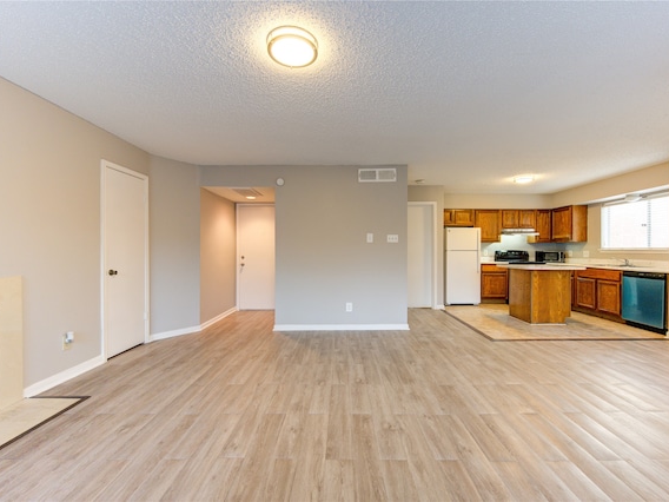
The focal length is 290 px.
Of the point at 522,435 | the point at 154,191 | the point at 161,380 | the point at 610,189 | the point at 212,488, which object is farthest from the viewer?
the point at 610,189

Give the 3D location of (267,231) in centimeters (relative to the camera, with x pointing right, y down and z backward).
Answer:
(-134, -40, -582)

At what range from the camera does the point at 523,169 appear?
4479mm

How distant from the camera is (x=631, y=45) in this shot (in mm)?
1728

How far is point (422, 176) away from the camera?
5068mm

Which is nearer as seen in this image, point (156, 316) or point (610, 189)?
point (156, 316)

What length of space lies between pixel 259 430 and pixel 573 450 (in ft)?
6.36

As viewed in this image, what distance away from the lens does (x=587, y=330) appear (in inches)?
163

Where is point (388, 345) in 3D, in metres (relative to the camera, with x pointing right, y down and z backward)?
(0.69, 1.20, -3.60)

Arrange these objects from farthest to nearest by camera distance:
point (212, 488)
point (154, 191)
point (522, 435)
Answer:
point (154, 191) > point (522, 435) > point (212, 488)

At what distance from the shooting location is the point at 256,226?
5.83 m

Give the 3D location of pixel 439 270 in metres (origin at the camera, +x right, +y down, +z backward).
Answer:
(2.21, 0.40, -5.90)

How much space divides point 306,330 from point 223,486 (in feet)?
9.41

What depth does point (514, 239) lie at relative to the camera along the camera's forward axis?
266 inches

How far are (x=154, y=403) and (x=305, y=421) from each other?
1.24 metres

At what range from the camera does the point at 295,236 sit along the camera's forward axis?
4361 millimetres

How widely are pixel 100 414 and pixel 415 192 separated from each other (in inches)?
223

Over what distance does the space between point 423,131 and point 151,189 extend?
3558 millimetres

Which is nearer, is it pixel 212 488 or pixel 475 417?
pixel 212 488

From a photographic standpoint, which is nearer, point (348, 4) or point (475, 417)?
point (348, 4)

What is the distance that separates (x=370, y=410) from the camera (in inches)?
83.5

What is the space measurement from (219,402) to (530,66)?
3.38 metres

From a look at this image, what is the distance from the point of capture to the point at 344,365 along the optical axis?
2980mm
